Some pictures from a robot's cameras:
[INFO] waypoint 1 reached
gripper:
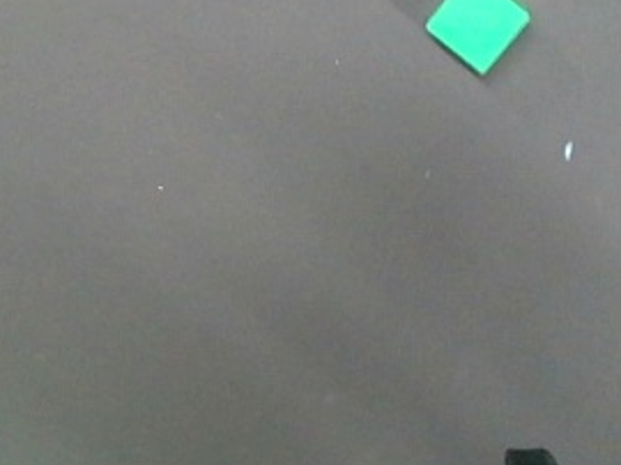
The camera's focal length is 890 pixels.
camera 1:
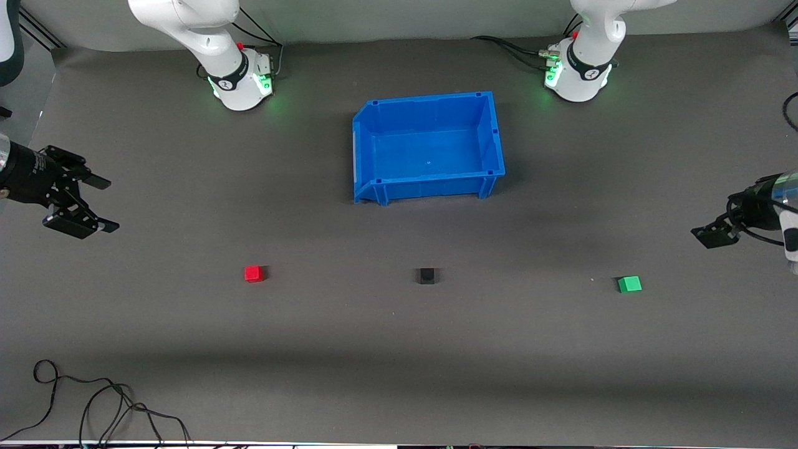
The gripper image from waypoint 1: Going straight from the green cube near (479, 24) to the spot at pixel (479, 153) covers 69 mm.
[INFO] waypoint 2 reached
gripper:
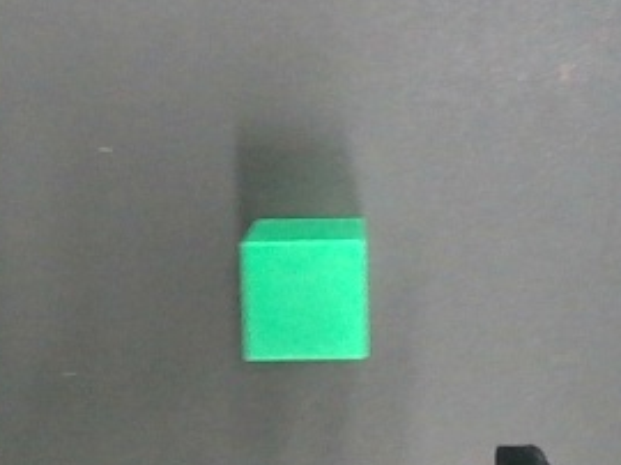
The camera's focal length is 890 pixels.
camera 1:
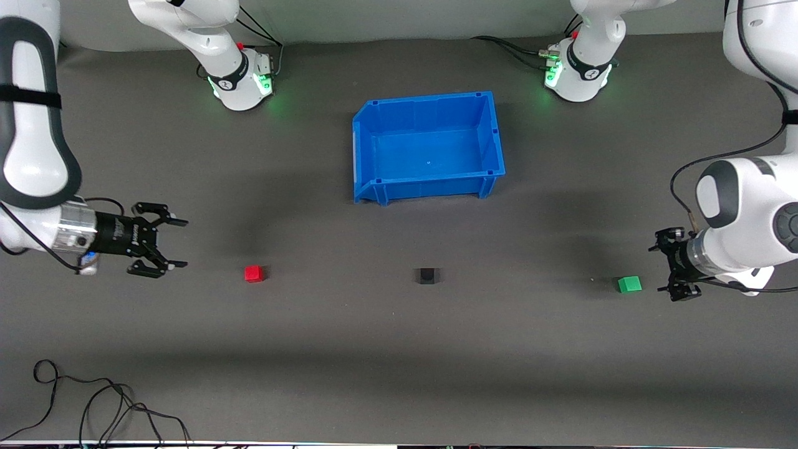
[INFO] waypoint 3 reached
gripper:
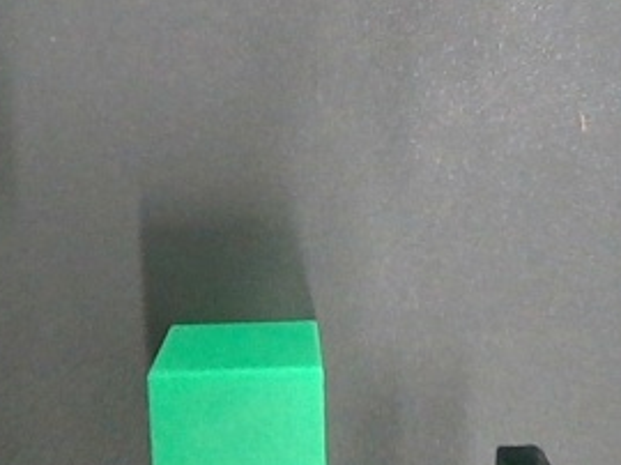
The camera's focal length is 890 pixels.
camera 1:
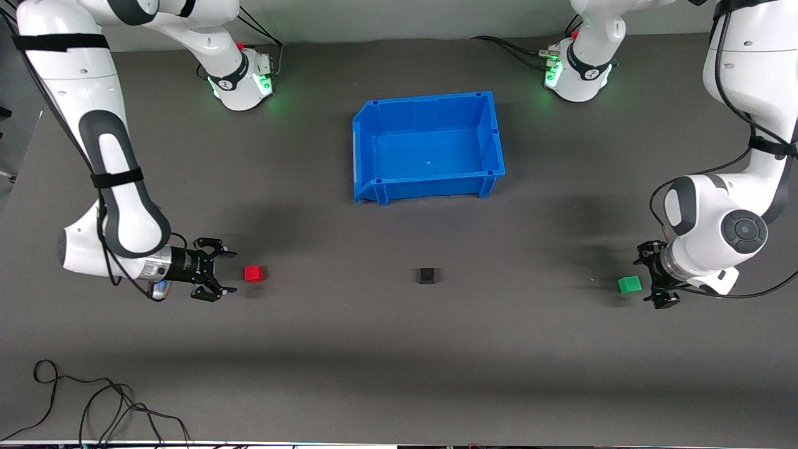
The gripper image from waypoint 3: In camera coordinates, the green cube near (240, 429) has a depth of 177 mm.
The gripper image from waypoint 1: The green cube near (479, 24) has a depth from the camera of 434 mm.
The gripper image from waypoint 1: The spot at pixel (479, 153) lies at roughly 467 mm from the camera.
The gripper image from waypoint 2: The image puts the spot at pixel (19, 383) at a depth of 297 mm.
